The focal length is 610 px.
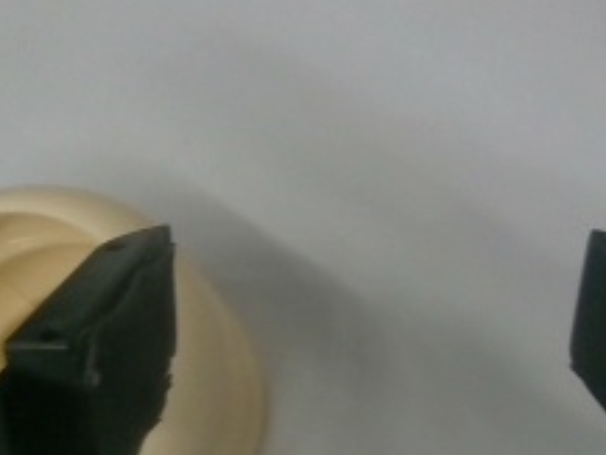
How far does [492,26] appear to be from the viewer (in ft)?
0.928

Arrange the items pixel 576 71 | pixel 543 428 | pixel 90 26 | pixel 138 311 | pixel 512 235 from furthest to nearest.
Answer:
pixel 90 26 → pixel 576 71 → pixel 512 235 → pixel 543 428 → pixel 138 311

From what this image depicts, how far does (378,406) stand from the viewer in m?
0.224

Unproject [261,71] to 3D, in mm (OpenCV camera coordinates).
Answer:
(-19, -73, 284)

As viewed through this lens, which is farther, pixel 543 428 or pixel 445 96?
pixel 445 96

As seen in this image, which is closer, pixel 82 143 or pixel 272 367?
pixel 272 367

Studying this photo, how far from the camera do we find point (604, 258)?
89mm

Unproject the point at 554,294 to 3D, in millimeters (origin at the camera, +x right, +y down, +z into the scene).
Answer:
(98, 26, 233)

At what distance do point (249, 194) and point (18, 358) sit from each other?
0.197 m

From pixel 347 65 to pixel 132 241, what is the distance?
0.684 feet

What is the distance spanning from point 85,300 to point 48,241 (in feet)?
0.335

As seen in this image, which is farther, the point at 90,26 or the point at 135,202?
the point at 90,26

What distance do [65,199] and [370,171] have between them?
0.452 ft

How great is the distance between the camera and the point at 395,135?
266 mm

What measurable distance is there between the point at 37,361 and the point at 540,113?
246mm

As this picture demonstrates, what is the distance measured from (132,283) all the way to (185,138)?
0.658 feet

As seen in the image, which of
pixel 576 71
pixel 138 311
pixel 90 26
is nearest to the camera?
pixel 138 311

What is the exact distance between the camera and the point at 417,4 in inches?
11.47

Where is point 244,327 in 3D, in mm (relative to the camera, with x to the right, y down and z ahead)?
(-23, 40, 240)

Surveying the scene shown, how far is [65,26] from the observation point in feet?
1.000

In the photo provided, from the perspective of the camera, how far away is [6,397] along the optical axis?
0.068 metres

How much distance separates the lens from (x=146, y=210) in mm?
263

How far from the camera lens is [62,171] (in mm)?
273
